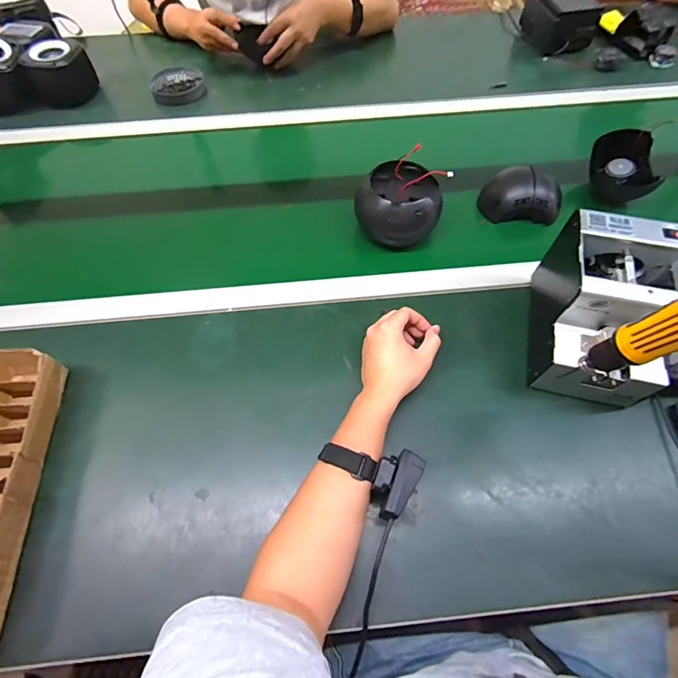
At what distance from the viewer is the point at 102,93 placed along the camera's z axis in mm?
906

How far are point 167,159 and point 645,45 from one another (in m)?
1.185

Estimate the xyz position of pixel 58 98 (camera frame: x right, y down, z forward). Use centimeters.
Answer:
(-58.1, -49.9, 83.5)

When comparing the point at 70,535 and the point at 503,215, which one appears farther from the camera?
the point at 503,215

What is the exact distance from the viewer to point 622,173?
26.27 inches

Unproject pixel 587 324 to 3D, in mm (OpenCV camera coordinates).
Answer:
(296, -17, 480)

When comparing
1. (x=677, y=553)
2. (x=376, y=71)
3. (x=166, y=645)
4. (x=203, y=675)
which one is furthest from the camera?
(x=376, y=71)

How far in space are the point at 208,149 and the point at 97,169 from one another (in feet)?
0.939

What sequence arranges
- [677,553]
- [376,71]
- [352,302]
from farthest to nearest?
1. [376,71]
2. [352,302]
3. [677,553]

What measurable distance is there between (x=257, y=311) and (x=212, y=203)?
13.75 inches

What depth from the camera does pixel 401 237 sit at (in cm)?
61.8

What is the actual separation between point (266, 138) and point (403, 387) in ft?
2.923

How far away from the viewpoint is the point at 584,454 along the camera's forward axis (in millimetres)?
484

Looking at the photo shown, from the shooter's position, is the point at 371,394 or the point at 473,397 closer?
the point at 371,394

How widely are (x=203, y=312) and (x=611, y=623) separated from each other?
69.9cm

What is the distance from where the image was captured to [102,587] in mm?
425

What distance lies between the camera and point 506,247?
2.261ft

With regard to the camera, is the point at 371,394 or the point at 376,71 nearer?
the point at 371,394

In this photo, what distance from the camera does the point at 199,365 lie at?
54.9 cm

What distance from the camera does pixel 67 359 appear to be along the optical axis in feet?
1.806

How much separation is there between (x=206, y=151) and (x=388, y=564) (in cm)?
108.0

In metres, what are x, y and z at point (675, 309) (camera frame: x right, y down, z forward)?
(0.233, -0.021, 0.280)

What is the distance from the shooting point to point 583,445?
489 mm
